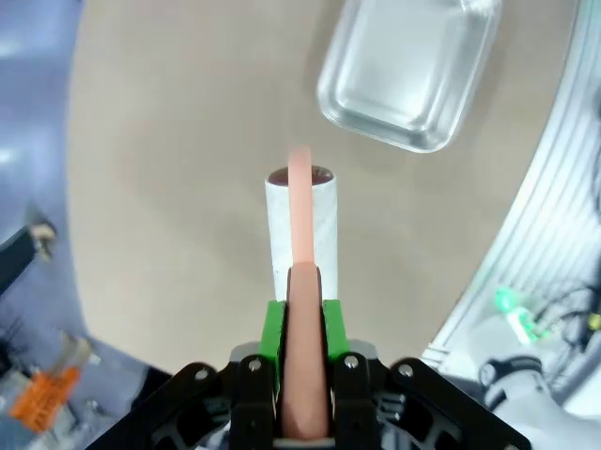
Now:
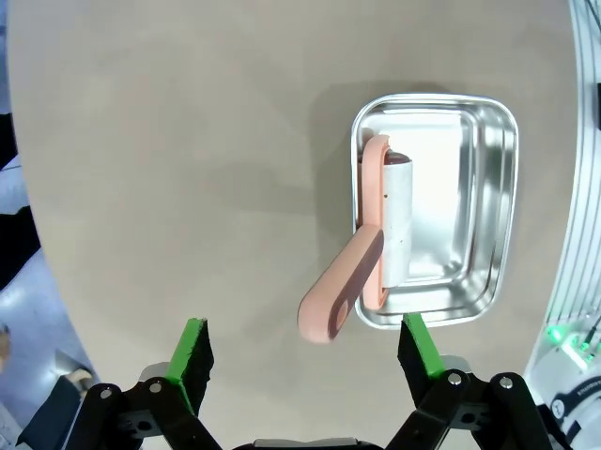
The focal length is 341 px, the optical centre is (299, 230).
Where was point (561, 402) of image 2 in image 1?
[491, 368]
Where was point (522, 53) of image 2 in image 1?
out of view
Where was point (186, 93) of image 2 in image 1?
out of view
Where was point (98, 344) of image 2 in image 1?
[82, 118]
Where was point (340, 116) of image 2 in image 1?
out of view
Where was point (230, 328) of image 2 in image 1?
[204, 116]
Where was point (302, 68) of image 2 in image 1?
out of view
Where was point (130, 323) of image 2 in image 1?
[120, 97]
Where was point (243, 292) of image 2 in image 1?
[229, 82]
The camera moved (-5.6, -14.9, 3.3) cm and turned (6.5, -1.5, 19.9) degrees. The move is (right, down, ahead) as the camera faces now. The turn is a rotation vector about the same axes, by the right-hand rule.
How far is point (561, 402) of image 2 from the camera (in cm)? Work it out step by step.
Same point in image 1: (491, 368)
Lens distortion: too large to triangulate
Depth ≈ 42.5 cm
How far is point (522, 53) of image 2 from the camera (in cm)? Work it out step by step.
Same point in image 1: out of view, so can't triangulate
Depth ≈ 23.0 cm
